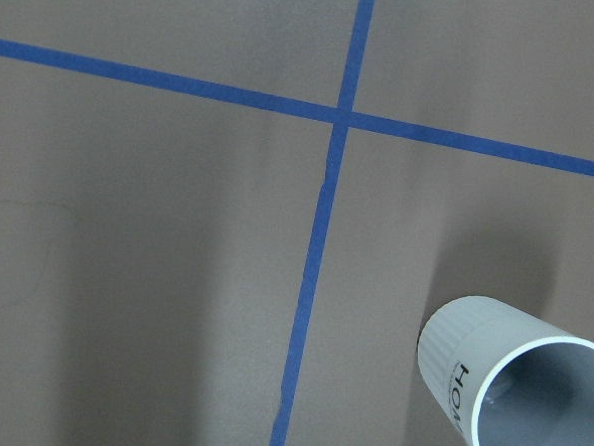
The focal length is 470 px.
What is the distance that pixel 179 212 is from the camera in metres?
0.296

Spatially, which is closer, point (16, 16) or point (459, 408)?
point (459, 408)

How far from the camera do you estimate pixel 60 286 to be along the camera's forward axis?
0.974 feet

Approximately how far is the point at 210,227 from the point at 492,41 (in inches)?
8.50

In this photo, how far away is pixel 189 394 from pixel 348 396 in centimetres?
10.5

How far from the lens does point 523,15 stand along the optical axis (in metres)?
0.294

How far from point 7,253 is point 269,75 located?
19.8 centimetres

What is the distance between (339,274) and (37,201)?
0.195 metres

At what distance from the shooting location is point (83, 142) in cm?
29.0

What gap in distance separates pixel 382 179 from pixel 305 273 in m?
0.078

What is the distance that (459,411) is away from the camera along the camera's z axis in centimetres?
23.3

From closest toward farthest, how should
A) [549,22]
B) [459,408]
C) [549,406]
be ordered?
[459,408] < [549,406] < [549,22]

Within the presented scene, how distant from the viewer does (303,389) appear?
310 mm

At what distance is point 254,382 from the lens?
1.010 ft

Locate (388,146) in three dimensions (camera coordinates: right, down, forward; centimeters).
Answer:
(5.9, -4.9, 29.8)

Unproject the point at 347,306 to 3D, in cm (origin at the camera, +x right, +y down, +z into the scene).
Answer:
(3.3, 5.5, 30.6)

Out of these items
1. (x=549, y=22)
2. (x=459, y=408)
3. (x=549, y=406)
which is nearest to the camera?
(x=459, y=408)

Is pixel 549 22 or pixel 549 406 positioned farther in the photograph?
pixel 549 22

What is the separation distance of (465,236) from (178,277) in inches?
7.43

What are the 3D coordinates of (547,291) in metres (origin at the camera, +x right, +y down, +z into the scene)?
(0.168, 0.046, 0.311)

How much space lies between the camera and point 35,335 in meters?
0.299

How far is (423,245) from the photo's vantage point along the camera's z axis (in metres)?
0.305
